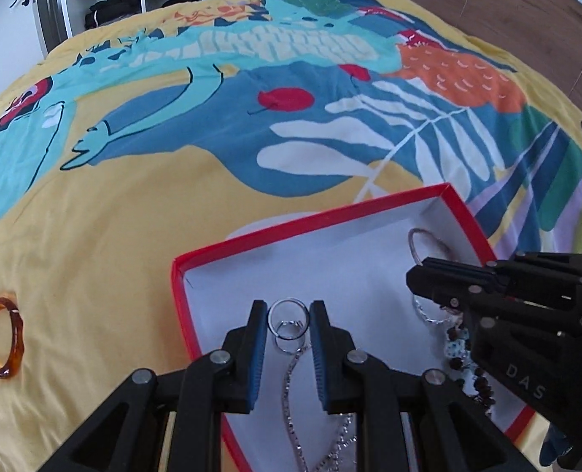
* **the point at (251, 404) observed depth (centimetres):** 6.6
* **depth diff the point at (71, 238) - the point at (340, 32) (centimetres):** -27.6
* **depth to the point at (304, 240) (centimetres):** 15.6
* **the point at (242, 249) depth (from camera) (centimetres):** 13.7
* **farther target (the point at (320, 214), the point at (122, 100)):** point at (122, 100)
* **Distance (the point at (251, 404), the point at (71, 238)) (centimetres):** 19.3
